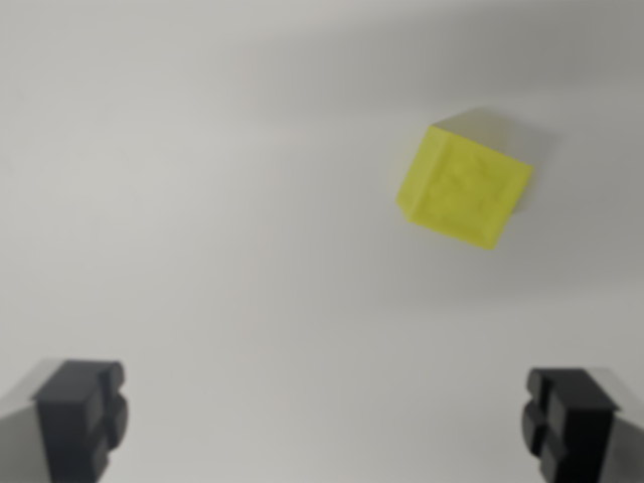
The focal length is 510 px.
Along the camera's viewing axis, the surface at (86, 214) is 347 mm out.
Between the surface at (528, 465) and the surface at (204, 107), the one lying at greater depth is the surface at (528, 465).
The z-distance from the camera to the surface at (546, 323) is 375 mm.
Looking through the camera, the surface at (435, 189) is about 289 mm away.
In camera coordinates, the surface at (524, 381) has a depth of 390 mm.
